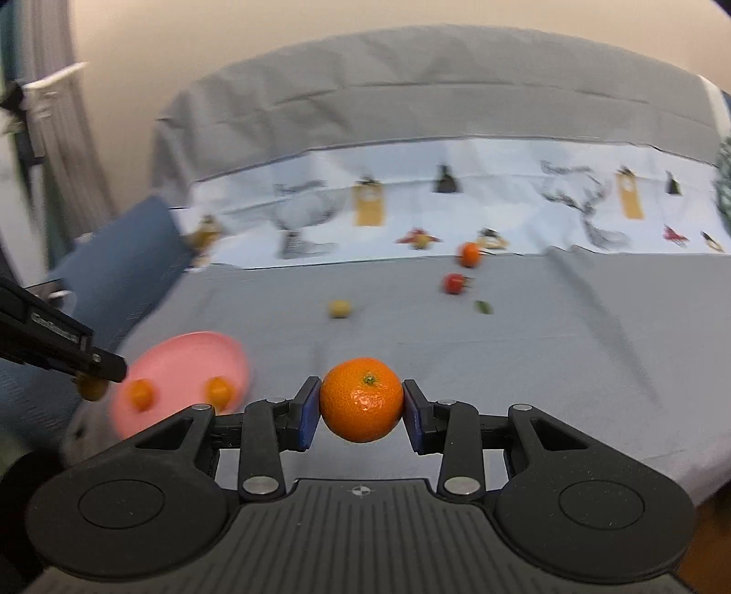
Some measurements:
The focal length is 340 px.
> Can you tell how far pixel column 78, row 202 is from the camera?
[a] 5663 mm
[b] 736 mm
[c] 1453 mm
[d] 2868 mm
[b]
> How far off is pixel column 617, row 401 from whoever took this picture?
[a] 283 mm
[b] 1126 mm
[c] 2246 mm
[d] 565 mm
[a]
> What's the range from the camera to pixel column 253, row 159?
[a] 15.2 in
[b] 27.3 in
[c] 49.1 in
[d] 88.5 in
[b]
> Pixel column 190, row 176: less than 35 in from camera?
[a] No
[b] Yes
[b]
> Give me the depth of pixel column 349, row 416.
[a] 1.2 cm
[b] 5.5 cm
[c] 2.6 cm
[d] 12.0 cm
[d]
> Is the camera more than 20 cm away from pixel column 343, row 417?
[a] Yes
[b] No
[b]
